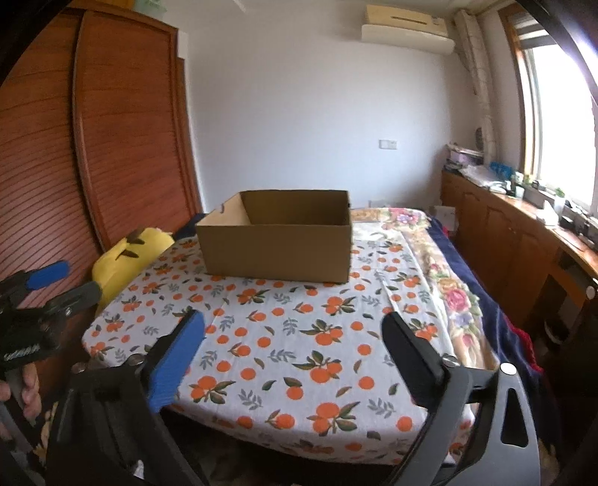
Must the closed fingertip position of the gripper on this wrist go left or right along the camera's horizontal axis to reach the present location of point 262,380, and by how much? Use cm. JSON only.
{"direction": "left", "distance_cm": 4.2}

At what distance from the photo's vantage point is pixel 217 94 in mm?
1851

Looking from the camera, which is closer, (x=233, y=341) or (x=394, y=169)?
(x=233, y=341)

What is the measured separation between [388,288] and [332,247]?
14.1 centimetres

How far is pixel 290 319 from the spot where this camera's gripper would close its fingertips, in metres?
0.253

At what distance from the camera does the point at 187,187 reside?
1291mm

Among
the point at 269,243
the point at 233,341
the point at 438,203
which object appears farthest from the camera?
the point at 438,203

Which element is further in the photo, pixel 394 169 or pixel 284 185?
pixel 284 185

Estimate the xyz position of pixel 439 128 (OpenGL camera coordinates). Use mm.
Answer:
(1411, 1145, -1660)

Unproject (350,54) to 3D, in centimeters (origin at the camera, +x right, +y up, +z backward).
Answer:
(52.5, 176.6, -149.6)

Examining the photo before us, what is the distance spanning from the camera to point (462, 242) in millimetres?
1561

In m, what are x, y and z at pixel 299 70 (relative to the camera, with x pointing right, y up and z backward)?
(0.061, 1.629, -1.658)

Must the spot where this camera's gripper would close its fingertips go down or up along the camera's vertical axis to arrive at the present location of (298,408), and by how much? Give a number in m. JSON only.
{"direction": "down", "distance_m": 0.158}

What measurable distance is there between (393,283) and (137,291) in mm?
567

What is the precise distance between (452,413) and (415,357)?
3.3cm

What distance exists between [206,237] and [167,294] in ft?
0.503

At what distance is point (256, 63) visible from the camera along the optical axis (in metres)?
1.659

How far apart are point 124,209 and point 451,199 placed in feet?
7.888

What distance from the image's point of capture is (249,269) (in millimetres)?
462

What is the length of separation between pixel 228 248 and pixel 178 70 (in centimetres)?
132.3

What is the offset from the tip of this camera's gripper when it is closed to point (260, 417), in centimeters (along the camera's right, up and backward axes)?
(-4.0, -16.6, -8.9)

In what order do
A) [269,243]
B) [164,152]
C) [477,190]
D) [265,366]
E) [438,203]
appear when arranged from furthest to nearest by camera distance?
1. [438,203]
2. [477,190]
3. [164,152]
4. [269,243]
5. [265,366]

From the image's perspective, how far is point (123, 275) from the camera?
24.49 inches

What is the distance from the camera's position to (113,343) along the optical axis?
302mm

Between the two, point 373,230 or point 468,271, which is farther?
point 373,230

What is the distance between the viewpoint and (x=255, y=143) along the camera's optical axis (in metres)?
2.069

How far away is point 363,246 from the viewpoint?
0.561m
